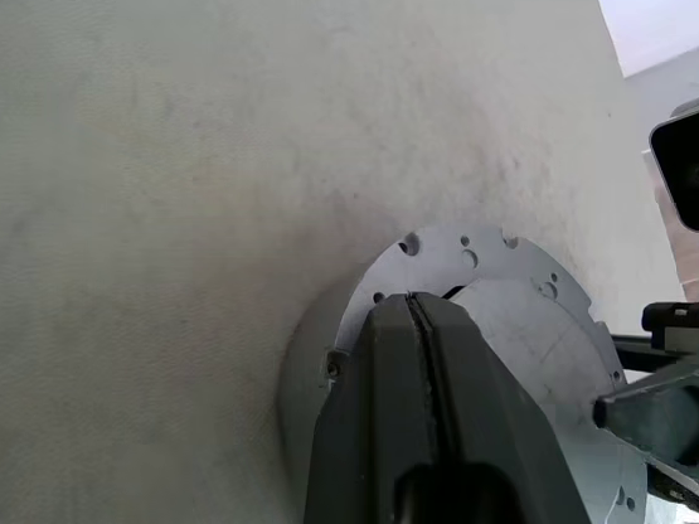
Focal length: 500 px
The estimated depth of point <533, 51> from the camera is 309 mm.
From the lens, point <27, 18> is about 90 mm away.
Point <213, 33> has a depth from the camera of 122 mm.
